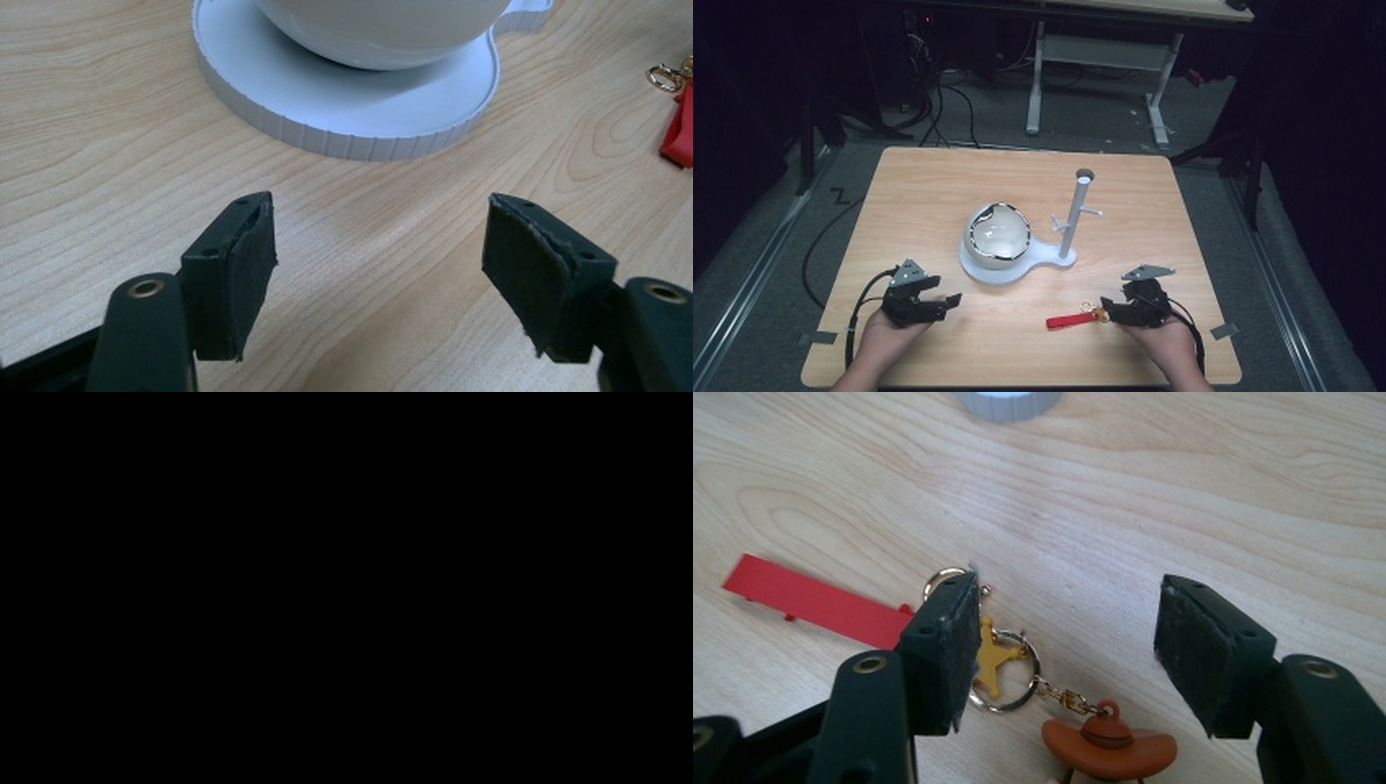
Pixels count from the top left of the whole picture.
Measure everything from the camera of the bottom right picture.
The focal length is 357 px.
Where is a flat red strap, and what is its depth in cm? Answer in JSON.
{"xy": [816, 604], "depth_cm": 13.8}
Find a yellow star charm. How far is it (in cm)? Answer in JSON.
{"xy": [991, 665], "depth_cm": 13.5}
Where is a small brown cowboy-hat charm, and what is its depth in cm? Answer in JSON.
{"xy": [1109, 743], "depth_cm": 10.4}
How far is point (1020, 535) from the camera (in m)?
0.16
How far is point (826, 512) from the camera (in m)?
0.16
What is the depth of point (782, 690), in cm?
13.6
